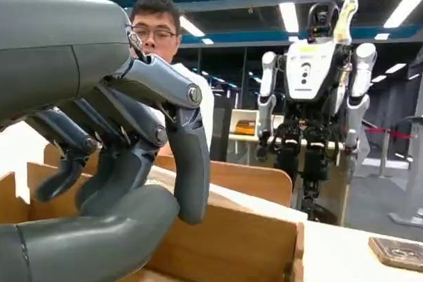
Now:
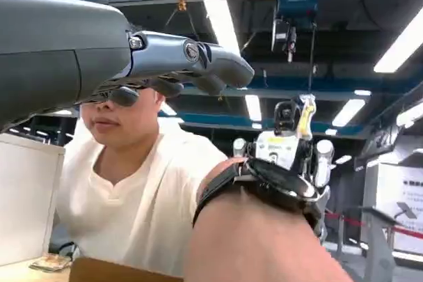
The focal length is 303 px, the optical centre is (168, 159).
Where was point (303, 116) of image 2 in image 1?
[342, 17]
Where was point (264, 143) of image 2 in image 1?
[296, 54]
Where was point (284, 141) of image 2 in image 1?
[318, 48]
